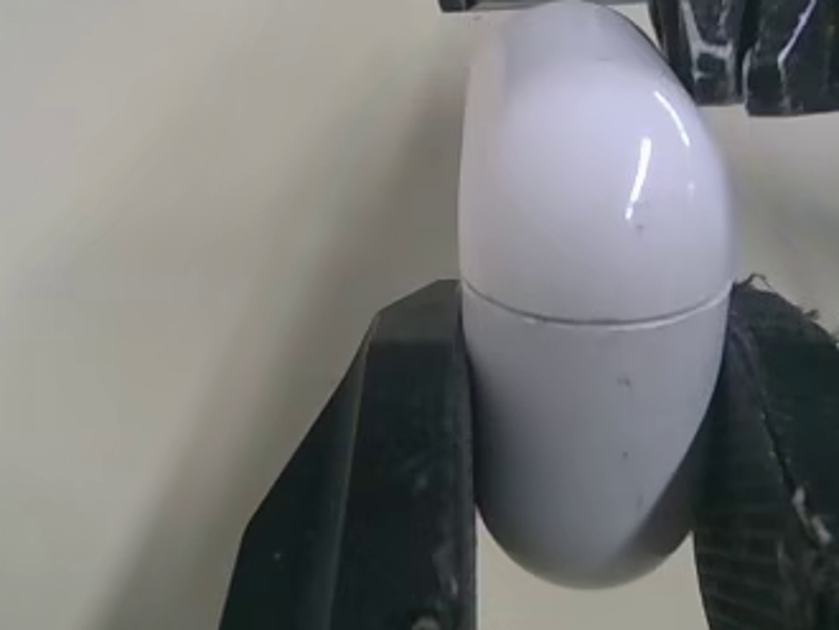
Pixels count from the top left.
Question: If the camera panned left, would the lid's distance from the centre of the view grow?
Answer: Yes.

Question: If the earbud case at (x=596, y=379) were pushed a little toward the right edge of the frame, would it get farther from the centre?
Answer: Yes.

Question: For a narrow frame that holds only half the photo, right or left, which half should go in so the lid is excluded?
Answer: Left.

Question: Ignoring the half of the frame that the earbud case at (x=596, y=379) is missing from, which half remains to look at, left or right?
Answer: Right.

